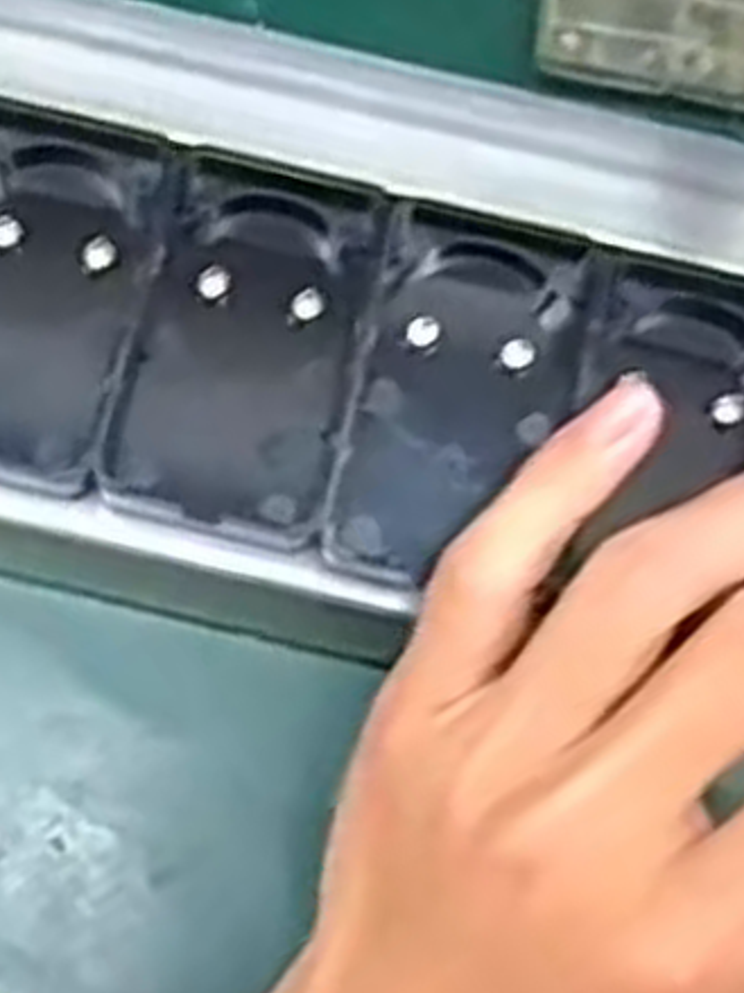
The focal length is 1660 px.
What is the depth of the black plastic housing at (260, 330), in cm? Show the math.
Edge pixels: (284, 178), (202, 527)
Physical size ≈ 6.9 cm
Apparent size = sqrt((284 - 202)^2 + (527 - 178)^2) = 359 px
Distance from the camera = focal length * physical size / apparent size = 1660 * 6.9 / 359 = 31.9 cm
